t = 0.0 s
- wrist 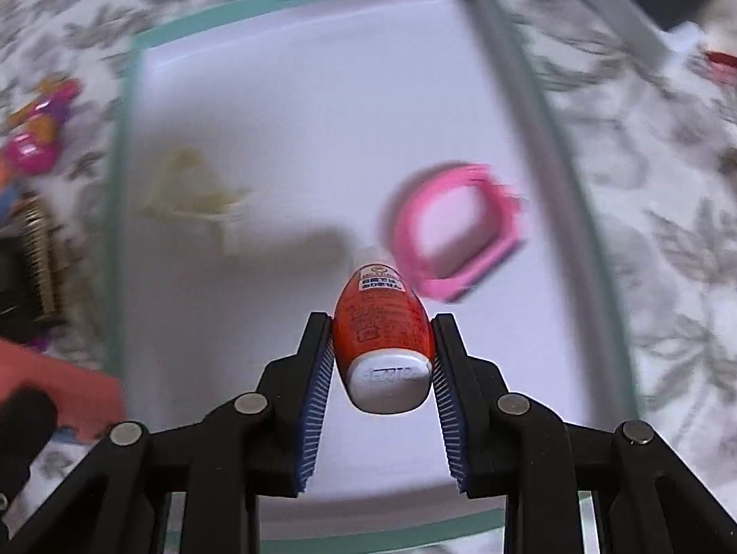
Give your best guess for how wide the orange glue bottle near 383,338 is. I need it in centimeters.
2.7 cm.
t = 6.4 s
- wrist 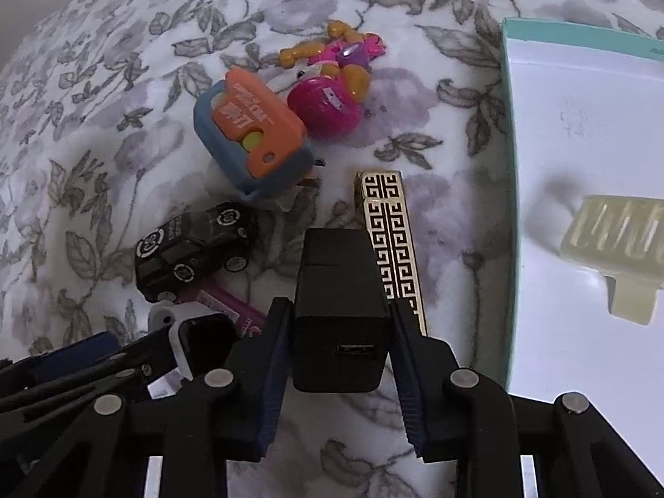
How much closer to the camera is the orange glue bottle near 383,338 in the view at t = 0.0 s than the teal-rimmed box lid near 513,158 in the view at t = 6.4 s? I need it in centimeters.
4.5 cm.
